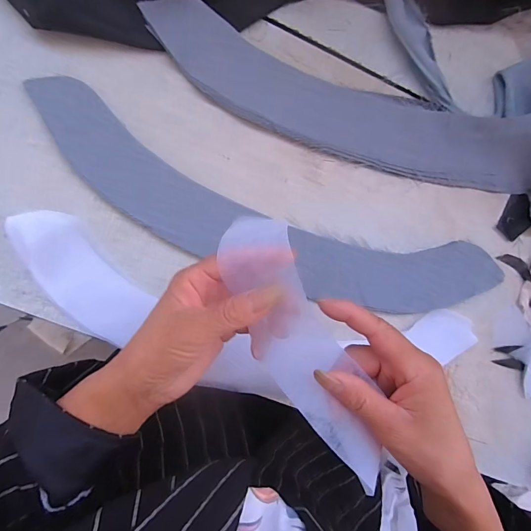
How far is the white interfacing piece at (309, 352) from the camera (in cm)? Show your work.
Edge pixels: (226, 229), (373, 494)
Real size ≈ 20.2 cm
Apparent size = √((373 - 226)² + (494 - 229)²) = 303 px
Focal length ≈ 360 px
Distance = focal length · real size / apparent size = 360 · 20.2 / 303 = 24.0 cm
